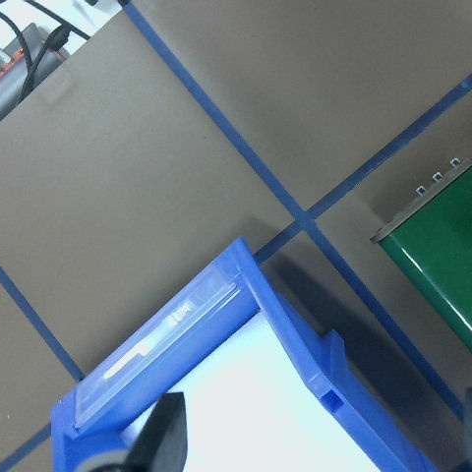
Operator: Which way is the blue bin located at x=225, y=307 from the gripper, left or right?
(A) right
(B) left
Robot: B
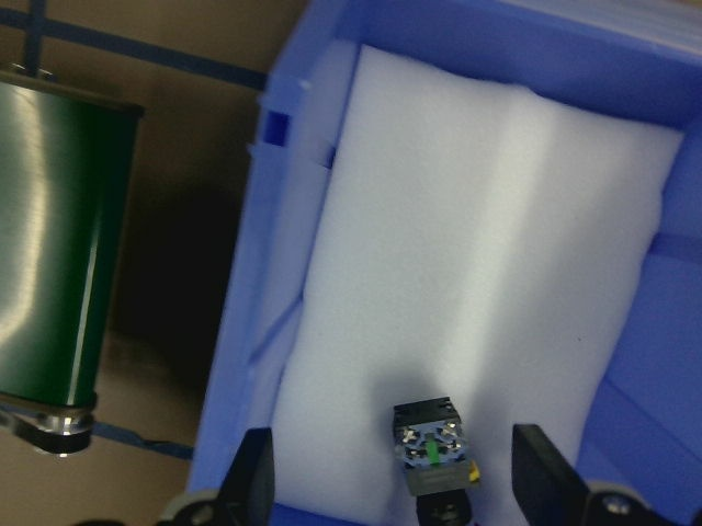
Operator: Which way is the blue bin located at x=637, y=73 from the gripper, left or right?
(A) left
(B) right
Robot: B
